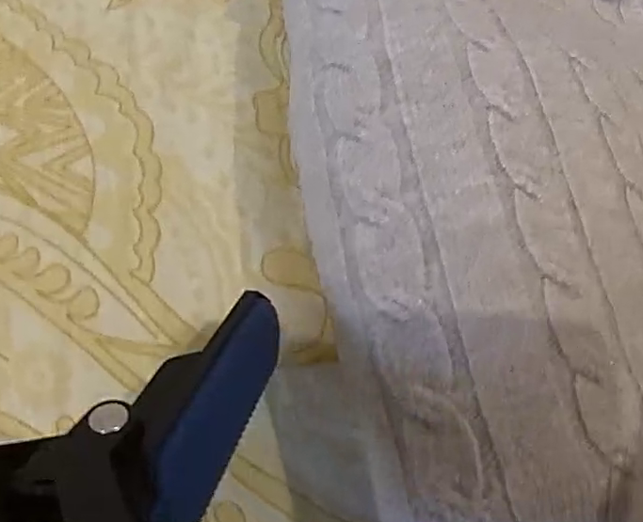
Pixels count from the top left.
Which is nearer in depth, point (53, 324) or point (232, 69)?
Point (53, 324).
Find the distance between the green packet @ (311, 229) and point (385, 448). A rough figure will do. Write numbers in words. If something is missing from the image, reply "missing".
missing
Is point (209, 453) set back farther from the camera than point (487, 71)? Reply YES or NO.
NO.
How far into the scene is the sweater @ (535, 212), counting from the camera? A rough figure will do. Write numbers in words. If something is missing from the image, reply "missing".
Four inches.
